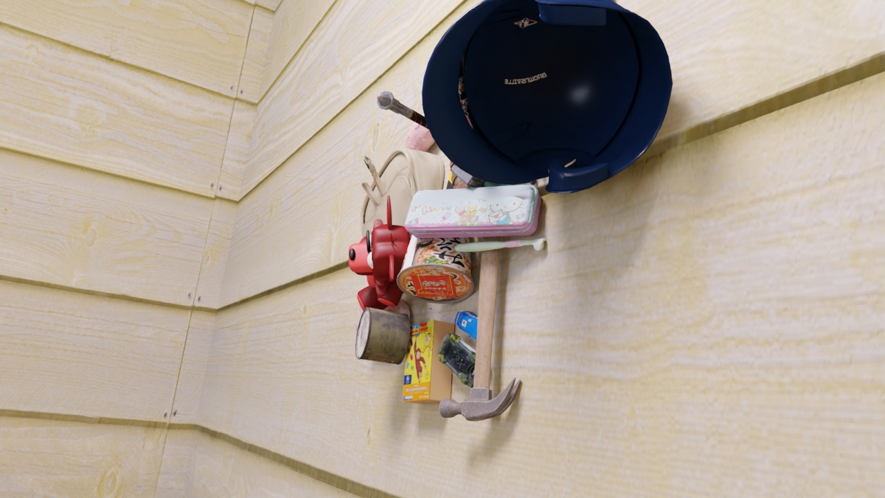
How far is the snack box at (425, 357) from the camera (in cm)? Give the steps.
Edges: (431, 320), (426, 403)
Actual span across the line of sight ≈ 13.7 cm
Span in the image = √((431 - 426)² + (403 - 320)²) = 83 px
Focal length ≈ 630 px
Depth = focal length × actual span / span in the image = 630 × 13.7 / 83 = 104.0 cm
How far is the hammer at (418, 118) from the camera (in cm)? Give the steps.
Edges: (380, 93), (483, 186)
Actual span across the line of sight ≈ 18.4 cm
Span in the image = √((483 - 380)² + (186 - 93)²) = 139 px
Depth = focal length × actual span / span in the image = 630 × 18.4 / 139 = 83.4 cm
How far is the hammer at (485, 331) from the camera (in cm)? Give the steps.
Edges: (496, 249), (449, 417)
Actual span across the line of sight ≈ 25.5 cm
Span in the image = √((496 - 449)² + (417 - 249)²) = 174 px
Depth = focal length × actual span / span in the image = 630 × 25.5 / 174 = 92.3 cm
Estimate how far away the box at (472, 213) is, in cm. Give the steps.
Edges: (406, 214), (539, 209)
Actual span across the line of sight ≈ 19.8 cm
Span in the image = √((539 - 406)² + (214 - 209)²) = 133 px
Depth = focal length × actual span / span in the image = 630 × 19.8 / 133 = 93.8 cm
